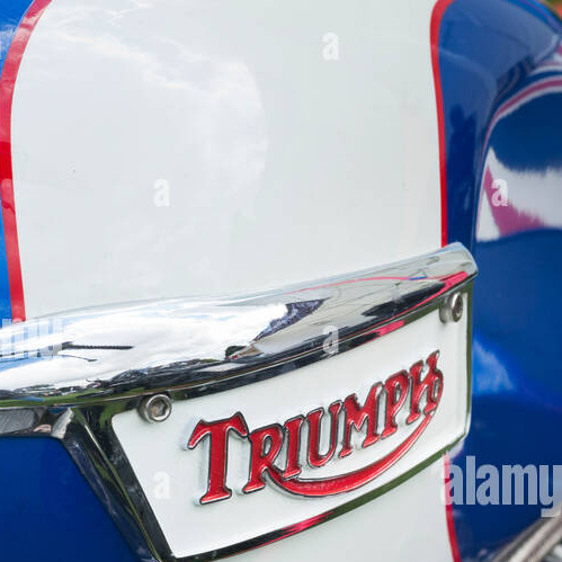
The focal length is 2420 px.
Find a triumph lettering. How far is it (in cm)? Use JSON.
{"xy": [324, 437], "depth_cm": 80.7}
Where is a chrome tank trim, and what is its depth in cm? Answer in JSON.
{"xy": [154, 372], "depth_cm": 75.5}
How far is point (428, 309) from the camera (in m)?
0.835
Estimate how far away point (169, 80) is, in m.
0.774
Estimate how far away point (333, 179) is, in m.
0.804
